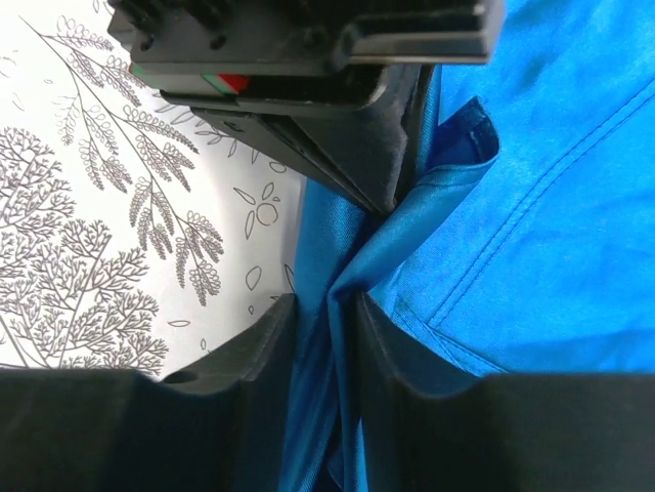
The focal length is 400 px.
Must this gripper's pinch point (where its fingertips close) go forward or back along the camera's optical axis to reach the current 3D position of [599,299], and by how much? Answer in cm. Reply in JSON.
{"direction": "forward", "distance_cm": 2.4}

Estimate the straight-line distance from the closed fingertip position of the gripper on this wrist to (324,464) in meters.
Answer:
0.062

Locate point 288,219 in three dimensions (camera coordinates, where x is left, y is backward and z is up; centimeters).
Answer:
(1.5, -15.1, 1.1)

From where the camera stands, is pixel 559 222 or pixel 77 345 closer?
pixel 77 345

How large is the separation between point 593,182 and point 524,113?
4.3cm

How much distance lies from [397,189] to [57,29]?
125mm

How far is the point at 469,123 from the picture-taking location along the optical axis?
131mm

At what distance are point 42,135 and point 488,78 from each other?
163 millimetres

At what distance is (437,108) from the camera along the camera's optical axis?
13.4 cm

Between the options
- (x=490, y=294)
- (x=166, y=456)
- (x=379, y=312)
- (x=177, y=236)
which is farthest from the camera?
(x=490, y=294)

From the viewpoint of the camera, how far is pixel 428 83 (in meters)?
0.121

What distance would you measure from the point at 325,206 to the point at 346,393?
6.5 centimetres

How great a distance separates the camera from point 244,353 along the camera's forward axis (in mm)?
89

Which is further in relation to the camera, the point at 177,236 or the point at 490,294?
the point at 490,294

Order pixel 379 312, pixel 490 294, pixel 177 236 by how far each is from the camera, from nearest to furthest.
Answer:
pixel 379 312, pixel 177 236, pixel 490 294

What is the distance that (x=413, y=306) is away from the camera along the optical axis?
15.9cm

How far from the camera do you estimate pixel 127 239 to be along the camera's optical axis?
14.2 cm

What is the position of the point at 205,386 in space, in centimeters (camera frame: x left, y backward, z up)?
(2.0, -6.6, -2.2)

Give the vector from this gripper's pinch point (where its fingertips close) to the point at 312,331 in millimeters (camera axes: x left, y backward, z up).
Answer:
(4, 7, -9)

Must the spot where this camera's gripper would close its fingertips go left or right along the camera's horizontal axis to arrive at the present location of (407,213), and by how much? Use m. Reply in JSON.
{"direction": "right", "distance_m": 0.027}

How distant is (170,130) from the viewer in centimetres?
14.2

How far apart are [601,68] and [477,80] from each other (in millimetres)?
52

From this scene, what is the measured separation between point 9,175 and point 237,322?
92 mm

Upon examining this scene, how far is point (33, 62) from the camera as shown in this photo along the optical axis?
13.3cm

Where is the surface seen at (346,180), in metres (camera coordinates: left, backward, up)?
(-0.005, -0.114, 0.020)

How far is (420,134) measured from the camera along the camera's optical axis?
5.03 inches
